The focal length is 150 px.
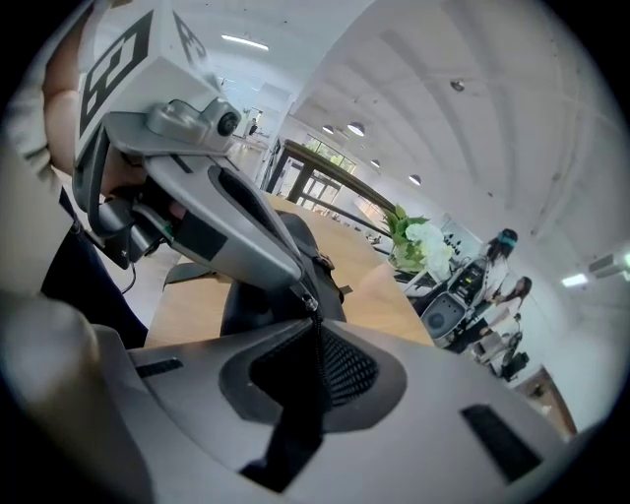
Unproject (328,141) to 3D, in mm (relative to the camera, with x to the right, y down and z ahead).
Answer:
(427, -3912, 4779)

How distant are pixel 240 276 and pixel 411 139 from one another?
18.970 ft

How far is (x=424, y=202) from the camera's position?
489.8cm

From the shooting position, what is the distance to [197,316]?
181mm

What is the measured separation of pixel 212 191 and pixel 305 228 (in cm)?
18.8

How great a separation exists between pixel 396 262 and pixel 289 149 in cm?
69.0

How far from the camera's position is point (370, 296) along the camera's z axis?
457mm

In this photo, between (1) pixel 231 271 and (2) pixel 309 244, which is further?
(2) pixel 309 244

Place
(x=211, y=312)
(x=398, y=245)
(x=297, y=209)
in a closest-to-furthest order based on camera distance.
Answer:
(x=211, y=312), (x=398, y=245), (x=297, y=209)

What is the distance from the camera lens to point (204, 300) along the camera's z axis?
20.5 centimetres

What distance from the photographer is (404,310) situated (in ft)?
1.620

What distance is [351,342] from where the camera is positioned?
7.3 cm

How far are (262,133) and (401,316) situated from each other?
566.1 cm

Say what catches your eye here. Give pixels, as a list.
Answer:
- tiny glint (300, 295)

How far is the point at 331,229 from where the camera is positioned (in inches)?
28.04

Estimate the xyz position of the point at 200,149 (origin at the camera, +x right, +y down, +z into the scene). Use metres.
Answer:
(-0.072, -0.061, 0.068)

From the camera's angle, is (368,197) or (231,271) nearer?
(231,271)

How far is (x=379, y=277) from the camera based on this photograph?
0.424 metres
